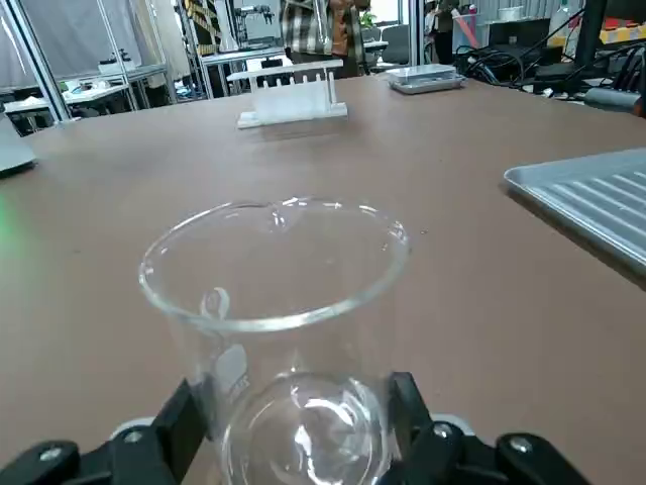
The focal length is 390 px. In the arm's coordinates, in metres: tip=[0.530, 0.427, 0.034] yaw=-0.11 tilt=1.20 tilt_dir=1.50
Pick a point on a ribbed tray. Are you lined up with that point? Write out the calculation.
Ribbed tray: pixel (596, 192)
Going straight down, the gripper lands at: (305, 393)
Gap right in the image: about 0.244 m
Gap up in the image: about 0.207 m
Image right, in the arm's axes = (cos(yaw), sin(yaw)) = (cos(-0.11), sin(-0.11)) = (0.994, -0.110)
Image up, in the arm's axes = (-sin(yaw), cos(yaw)) = (0.110, 0.994)
Move = gap right * image right + gap up * image up = 0.244 * (0.994, -0.110) + 0.207 * (0.110, 0.994) = (0.265, 0.179) m
New position = tip + move = (0.530, 0.427) + (0.265, 0.179) = (0.795, 0.606) m
Length of the move = sqrt(0.265^2 + 0.179^2) = 0.320 m
Lined up (within 0.02 m)? 0.320 >= 0.02, so no
